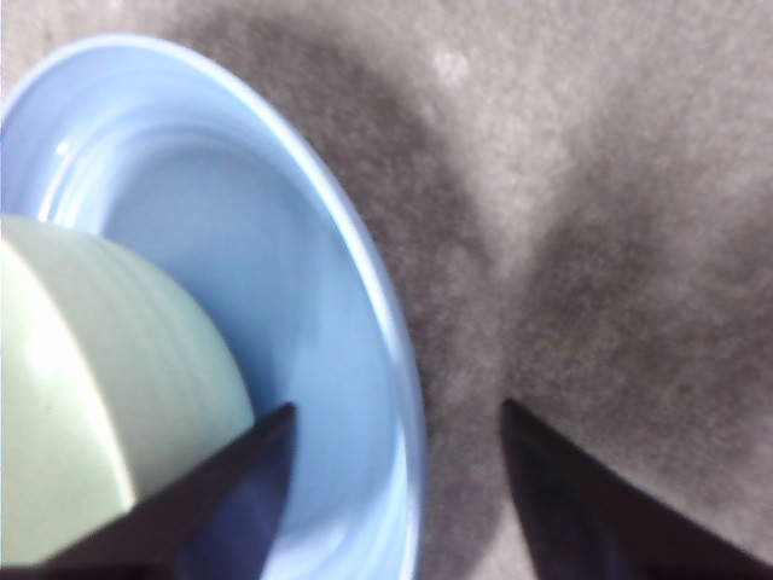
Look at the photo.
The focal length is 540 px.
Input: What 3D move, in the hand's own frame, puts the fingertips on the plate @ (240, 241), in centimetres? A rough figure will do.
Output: left: 4, up: 3 and forward: 4
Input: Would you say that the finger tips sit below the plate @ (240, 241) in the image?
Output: yes
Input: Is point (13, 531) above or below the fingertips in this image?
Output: below
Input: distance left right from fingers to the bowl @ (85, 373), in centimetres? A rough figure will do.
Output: left: 6
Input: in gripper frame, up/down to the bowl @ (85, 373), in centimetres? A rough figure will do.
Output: up: 2
